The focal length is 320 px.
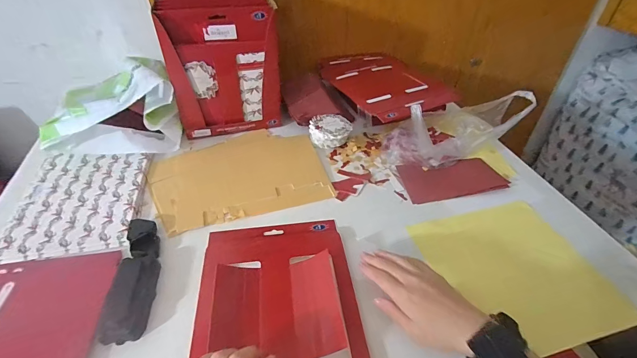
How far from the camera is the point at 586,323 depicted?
0.42 metres

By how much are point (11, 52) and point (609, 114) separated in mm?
1736

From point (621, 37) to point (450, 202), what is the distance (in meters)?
1.11

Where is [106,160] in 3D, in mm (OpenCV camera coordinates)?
(-400, -35, 607)

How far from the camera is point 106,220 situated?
499 mm

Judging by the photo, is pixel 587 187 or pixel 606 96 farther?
pixel 587 187

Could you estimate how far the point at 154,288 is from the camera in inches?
16.78

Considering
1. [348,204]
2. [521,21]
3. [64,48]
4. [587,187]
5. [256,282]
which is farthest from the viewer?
[587,187]

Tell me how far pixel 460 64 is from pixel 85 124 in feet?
3.28

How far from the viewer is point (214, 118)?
0.66 m

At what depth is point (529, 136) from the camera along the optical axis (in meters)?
1.35

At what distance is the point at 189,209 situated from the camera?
0.53m

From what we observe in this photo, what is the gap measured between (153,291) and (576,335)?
21.84 inches

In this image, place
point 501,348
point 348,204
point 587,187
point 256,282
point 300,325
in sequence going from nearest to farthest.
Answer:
1. point 501,348
2. point 300,325
3. point 256,282
4. point 348,204
5. point 587,187

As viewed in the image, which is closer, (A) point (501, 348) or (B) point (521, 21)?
(A) point (501, 348)

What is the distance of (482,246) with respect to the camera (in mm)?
491

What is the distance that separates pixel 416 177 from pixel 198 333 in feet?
1.39

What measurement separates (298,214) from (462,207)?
270 millimetres

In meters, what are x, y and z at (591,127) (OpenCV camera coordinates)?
(0.998, -0.189, 1.177)

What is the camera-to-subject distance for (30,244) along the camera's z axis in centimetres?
46.6

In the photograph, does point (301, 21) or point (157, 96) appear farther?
point (301, 21)

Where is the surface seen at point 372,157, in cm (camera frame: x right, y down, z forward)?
(10.7, -4.2, 63.8)

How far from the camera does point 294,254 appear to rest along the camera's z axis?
45.8cm
